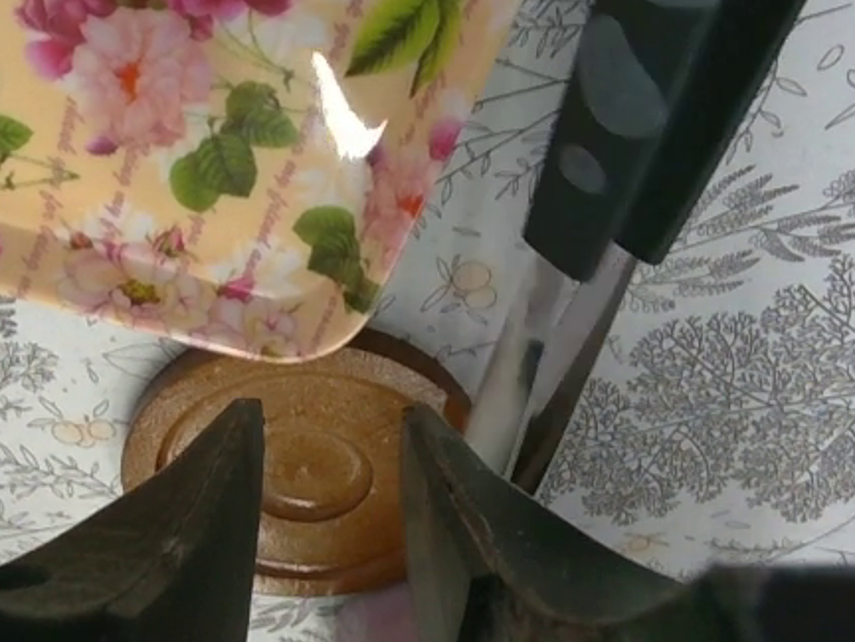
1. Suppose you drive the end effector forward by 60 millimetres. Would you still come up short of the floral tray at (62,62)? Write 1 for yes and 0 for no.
1
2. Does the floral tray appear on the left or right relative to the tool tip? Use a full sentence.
Aligning the TCP with the floral tray requires a shift to the left.
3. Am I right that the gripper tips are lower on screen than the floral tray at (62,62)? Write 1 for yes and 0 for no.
1.
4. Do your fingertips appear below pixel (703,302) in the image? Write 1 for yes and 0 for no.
1.
